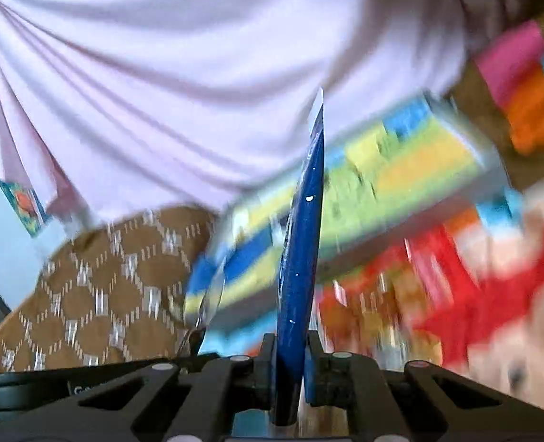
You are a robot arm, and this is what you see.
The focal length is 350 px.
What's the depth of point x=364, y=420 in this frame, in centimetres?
I'd say 6.0 cm.
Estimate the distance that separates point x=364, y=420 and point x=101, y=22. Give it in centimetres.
About 69.3 cm.
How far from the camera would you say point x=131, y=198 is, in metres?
I'd estimate 0.620 m.
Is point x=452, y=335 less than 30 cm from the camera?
yes
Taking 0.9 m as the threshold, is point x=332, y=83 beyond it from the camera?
no
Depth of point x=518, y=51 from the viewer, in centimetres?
It's roughly 23.3 cm from the lens.
